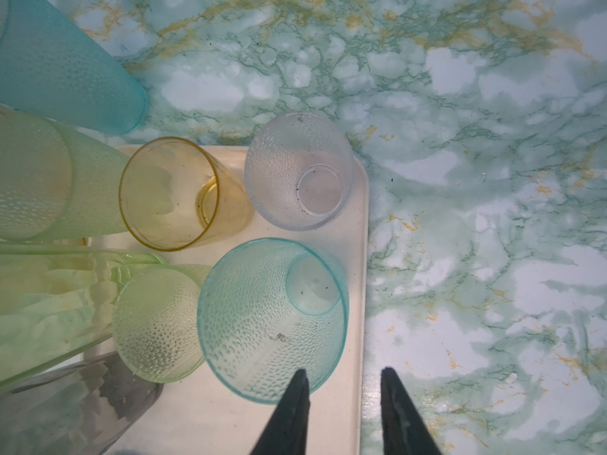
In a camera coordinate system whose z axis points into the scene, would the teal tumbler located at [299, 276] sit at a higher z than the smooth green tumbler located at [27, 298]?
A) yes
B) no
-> A)
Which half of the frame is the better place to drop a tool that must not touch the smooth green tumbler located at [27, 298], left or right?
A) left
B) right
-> B)
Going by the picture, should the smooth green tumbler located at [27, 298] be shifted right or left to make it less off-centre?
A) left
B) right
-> B)
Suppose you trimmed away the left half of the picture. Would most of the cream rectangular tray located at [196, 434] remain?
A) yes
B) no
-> B)
